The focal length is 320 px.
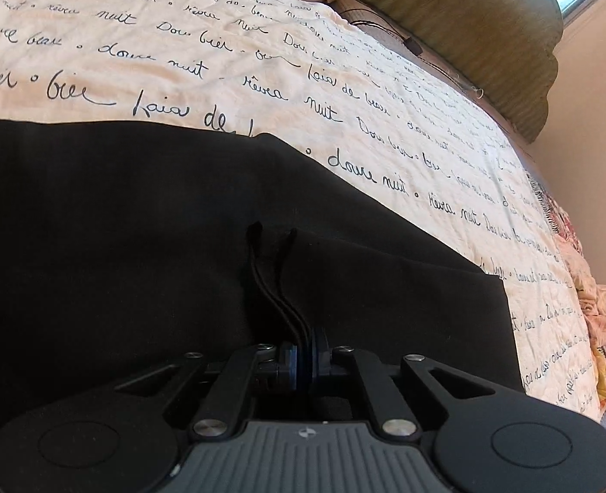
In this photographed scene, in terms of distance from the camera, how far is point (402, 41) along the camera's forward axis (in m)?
0.942

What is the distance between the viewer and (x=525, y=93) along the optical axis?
145.4cm

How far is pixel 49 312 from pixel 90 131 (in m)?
0.086

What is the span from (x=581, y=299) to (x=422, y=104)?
765 mm

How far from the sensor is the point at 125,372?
10.3 centimetres

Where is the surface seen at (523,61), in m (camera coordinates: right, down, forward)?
(1.215, -1.046, 1.251)

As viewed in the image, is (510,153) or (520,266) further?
(510,153)

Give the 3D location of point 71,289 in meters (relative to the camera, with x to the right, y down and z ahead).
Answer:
(-0.092, 0.016, 0.102)

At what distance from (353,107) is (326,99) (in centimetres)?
3.8

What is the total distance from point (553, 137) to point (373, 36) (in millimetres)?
1826

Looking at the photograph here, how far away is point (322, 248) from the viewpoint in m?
0.175

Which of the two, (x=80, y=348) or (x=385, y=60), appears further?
(x=385, y=60)

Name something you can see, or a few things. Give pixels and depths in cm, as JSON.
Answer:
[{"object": "green padded headboard", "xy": [460, 17], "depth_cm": 106.6}, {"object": "cream bedspread", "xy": [267, 67], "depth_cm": 26.8}]

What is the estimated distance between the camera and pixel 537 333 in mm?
333

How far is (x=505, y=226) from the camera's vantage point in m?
0.414

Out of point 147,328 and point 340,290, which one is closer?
point 147,328

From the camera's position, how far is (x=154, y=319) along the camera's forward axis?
0.390 feet

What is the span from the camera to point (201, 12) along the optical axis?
0.874 feet
